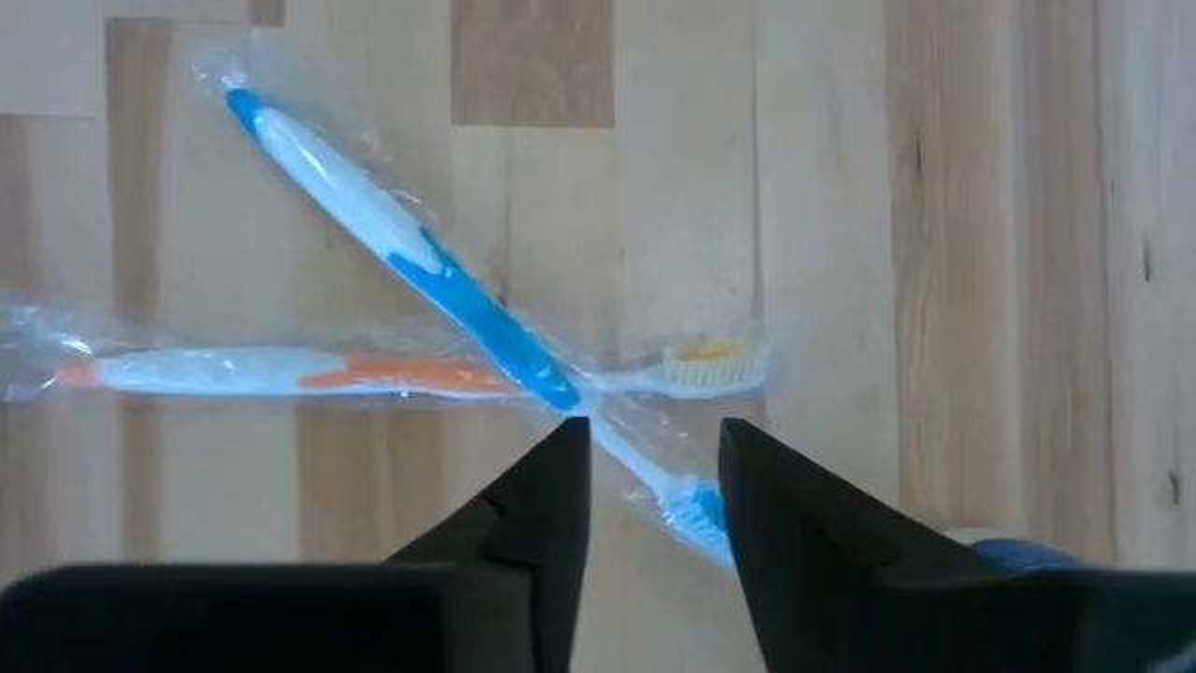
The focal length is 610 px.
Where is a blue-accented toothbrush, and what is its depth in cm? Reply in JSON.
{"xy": [363, 206], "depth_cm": 15.5}
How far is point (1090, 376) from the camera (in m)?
0.199
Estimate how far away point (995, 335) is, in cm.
19.4
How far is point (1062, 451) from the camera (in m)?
0.197
